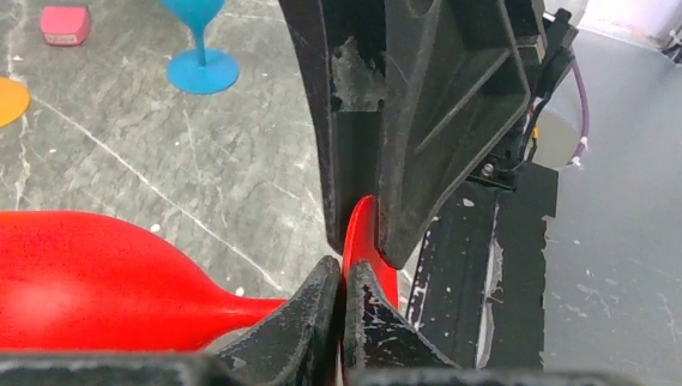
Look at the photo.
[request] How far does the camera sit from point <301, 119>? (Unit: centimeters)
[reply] I'd say 54.5 centimeters.
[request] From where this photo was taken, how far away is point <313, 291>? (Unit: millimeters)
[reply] 112 millimeters.
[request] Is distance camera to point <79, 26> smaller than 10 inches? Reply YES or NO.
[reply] NO.
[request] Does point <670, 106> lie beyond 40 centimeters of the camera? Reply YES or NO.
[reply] YES.
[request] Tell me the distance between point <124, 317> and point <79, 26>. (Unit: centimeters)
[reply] Somewhere around 50.5 centimeters.
